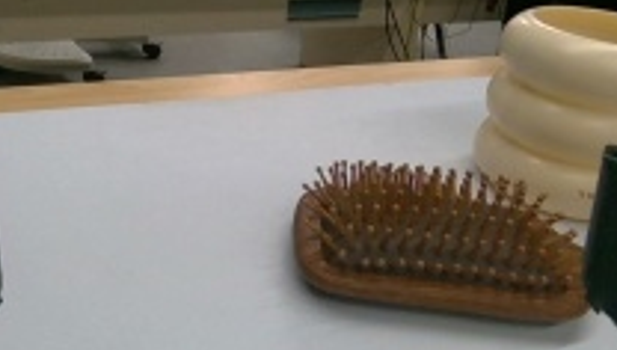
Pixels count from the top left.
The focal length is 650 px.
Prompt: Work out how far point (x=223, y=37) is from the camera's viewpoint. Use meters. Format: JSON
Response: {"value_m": 2.50}

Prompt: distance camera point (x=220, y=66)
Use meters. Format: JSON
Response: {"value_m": 2.23}

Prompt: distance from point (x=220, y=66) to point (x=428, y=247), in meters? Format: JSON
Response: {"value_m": 2.02}

